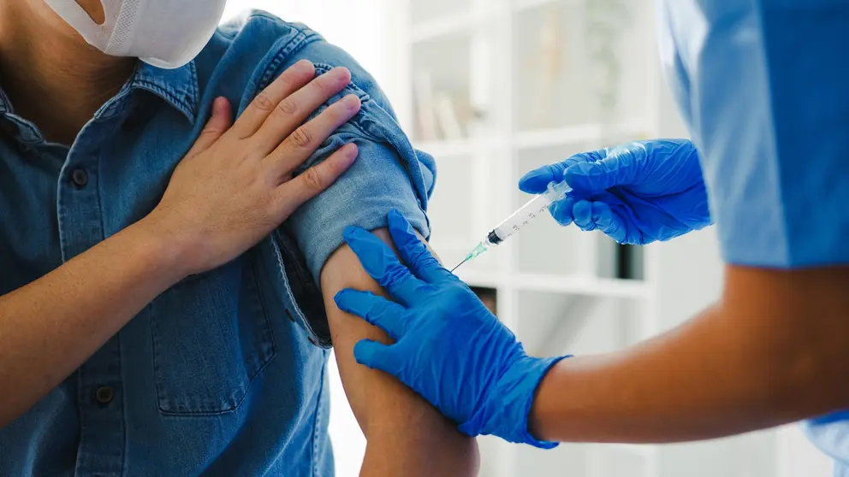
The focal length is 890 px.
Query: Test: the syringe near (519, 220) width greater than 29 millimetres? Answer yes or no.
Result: no
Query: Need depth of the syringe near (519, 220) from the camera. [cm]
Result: 75.8 centimetres
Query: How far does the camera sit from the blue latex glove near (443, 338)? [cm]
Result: 59.6 centimetres
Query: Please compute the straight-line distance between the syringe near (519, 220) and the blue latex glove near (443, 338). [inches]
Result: 7.6 inches
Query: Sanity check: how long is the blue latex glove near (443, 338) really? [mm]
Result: 196 millimetres
